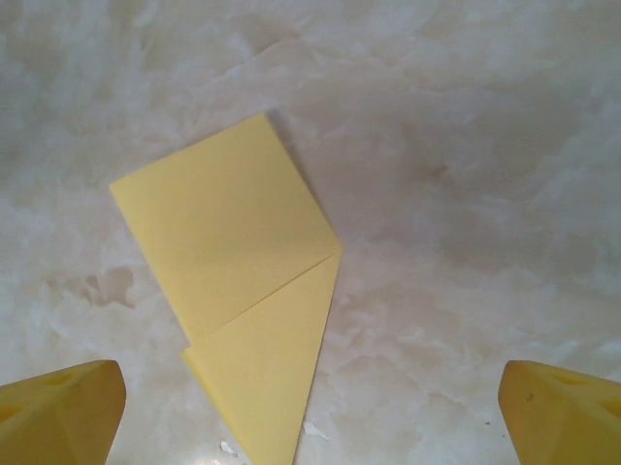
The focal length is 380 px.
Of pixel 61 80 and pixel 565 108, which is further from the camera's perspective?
pixel 61 80

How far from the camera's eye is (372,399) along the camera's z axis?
0.197 metres

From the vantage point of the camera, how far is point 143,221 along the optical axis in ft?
0.685

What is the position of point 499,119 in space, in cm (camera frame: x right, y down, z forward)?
(10.0, -6.2, 20.1)

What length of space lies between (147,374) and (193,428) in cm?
4.5

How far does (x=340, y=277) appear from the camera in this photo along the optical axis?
21.2 cm

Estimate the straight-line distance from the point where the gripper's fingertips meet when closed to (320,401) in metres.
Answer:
0.123

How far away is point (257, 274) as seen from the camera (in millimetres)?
215

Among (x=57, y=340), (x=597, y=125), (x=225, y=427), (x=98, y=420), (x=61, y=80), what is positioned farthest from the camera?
(x=61, y=80)

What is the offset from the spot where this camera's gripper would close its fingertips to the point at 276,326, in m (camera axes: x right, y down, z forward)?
(-0.020, 0.015, 0.119)

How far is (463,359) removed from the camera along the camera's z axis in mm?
188

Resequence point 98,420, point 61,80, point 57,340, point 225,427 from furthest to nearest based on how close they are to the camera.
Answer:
point 61,80 → point 57,340 → point 225,427 → point 98,420

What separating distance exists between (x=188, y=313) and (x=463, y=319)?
143 millimetres

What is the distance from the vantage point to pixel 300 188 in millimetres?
225

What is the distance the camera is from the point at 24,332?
0.892ft

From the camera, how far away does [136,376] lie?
0.240m

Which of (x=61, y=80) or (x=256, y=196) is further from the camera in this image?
(x=61, y=80)

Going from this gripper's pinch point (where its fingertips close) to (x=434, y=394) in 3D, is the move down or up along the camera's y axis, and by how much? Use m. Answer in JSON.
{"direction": "down", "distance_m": 0.044}

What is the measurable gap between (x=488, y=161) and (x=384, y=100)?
0.068 meters

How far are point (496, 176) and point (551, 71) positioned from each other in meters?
0.063

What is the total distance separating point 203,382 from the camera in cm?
20.2

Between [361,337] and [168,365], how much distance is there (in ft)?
0.399

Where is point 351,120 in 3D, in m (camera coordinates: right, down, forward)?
(0.024, -0.068, 0.225)

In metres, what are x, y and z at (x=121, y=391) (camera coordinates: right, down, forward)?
(-0.047, 0.038, 0.094)

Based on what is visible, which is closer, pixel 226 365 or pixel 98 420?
pixel 98 420

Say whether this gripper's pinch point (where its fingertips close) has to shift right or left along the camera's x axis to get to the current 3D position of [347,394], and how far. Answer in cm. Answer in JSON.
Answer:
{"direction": "right", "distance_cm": 1.9}

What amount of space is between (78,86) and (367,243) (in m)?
0.259
